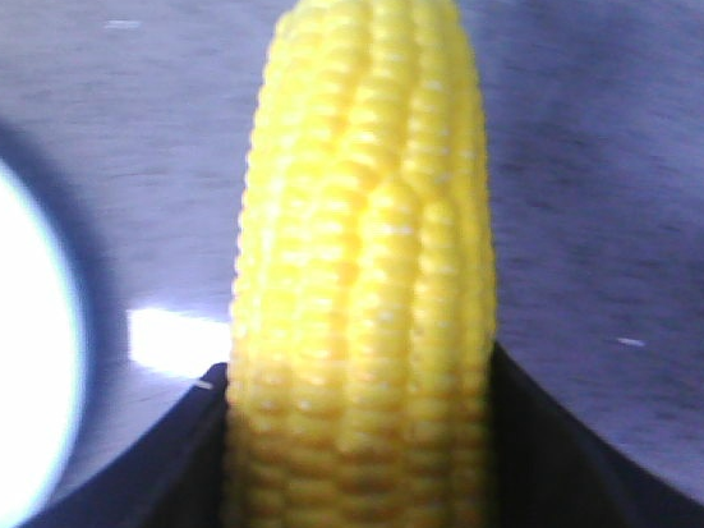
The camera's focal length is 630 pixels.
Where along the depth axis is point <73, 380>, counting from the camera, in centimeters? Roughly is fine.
Approx. 22 cm.

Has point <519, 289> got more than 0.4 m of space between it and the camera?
No.

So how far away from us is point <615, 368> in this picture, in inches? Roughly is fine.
Approx. 8 in.

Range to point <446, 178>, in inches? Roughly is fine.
Approx. 4 in.

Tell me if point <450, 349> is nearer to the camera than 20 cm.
Yes.

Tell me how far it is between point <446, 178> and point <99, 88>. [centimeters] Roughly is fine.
Approx. 18 cm.

